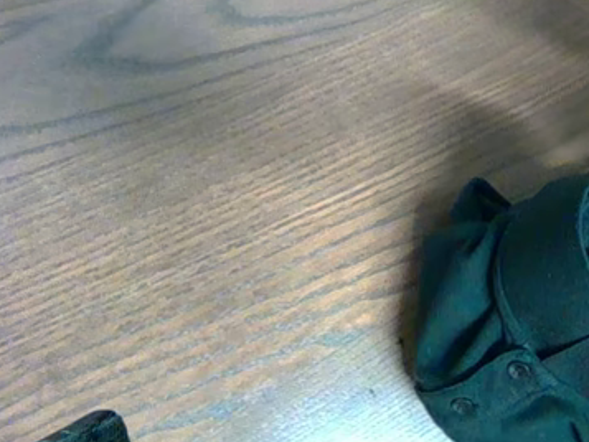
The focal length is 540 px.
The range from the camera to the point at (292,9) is 15.8 inches.
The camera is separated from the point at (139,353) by 13.6 inches.
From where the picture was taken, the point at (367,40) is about 15.7 inches away.
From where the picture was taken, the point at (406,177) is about 14.9 inches away.
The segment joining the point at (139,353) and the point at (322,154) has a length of 6.9 inches.
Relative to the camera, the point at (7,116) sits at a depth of 14.8 inches.
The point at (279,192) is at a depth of 14.6 inches.
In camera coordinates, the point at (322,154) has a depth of 14.9 inches.
